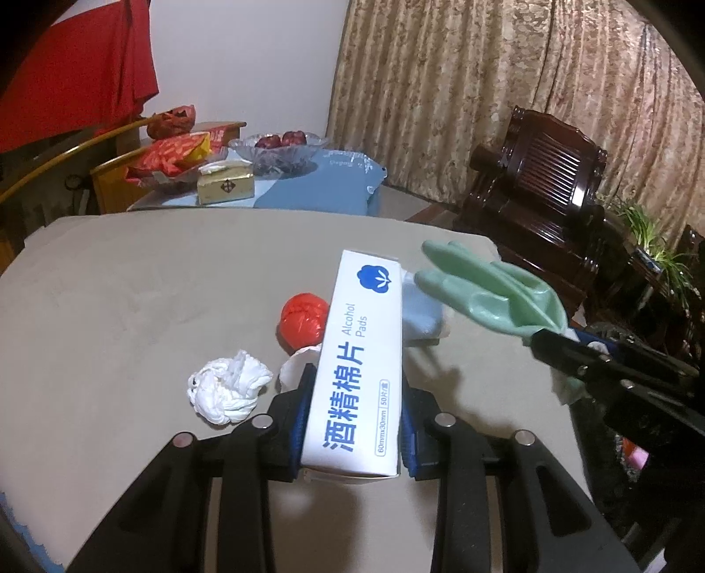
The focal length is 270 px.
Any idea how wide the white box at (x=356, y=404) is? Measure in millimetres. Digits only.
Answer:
30
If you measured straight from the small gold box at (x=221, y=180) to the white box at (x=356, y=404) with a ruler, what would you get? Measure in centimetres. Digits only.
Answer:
51.5
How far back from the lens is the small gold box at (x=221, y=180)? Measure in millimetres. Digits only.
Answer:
443
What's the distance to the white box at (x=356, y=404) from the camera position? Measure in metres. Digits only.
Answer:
0.086
